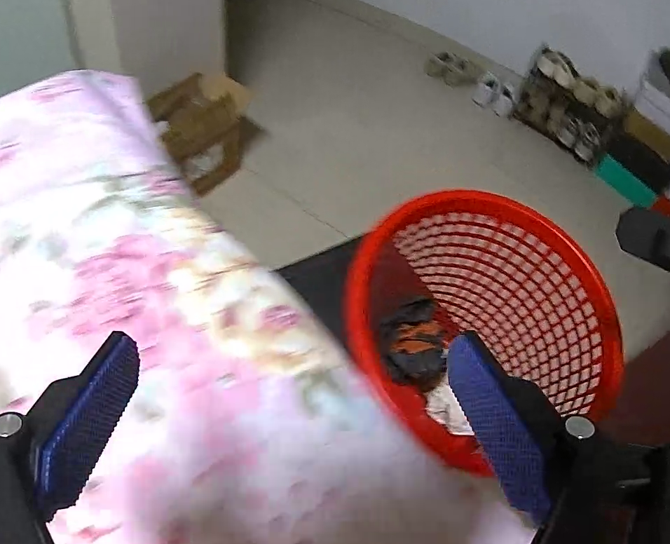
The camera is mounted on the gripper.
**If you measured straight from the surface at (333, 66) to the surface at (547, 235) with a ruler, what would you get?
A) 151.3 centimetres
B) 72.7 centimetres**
A) 151.3 centimetres

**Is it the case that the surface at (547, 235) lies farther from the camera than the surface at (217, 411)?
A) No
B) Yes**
B) Yes

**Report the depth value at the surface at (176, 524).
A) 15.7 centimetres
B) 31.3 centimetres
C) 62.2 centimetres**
A) 15.7 centimetres

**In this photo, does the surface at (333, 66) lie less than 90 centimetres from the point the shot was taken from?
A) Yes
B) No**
B) No

